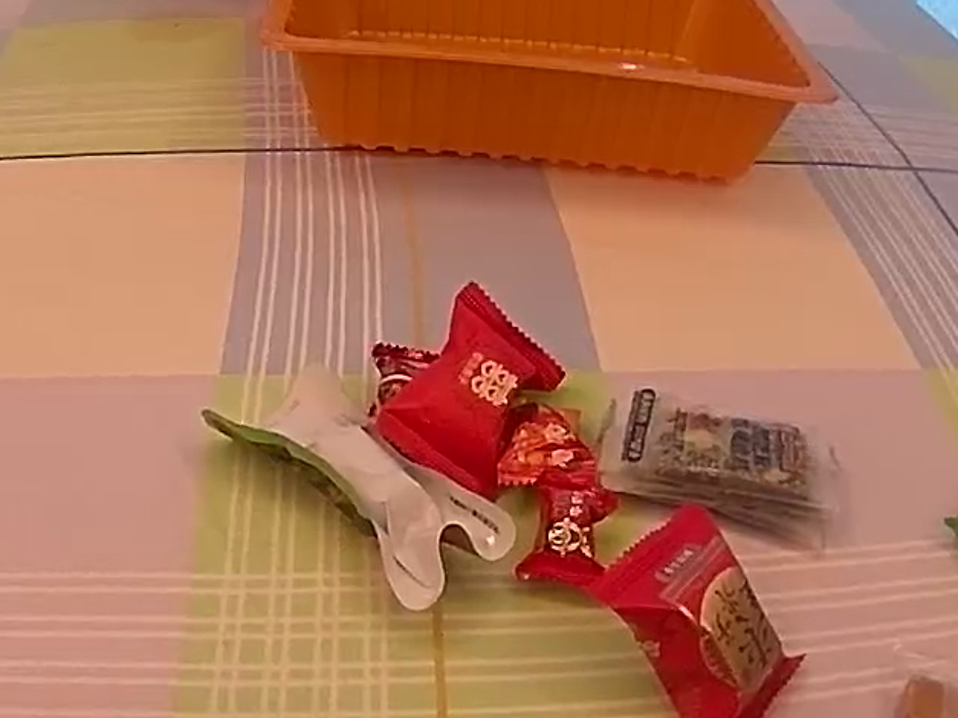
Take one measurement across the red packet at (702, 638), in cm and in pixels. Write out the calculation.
Physical span ≈ 3.4 cm
Opposite edges: (655, 669), (758, 603)
Apparent span = √((758 - 655)² + (669 - 603)²) = 122 px
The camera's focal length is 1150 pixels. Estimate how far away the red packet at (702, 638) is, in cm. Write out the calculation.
Depth = focal length · physical span / apparent span = 1150 · 3.4 / 122 = 32.0 cm
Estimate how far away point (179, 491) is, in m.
0.380
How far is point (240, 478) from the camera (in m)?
0.386
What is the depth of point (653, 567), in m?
0.312
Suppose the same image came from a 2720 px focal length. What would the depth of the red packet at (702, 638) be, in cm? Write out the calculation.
Depth = focal length · physical span / apparent span = 2720 · 3.4 / 122 = 75.8 cm
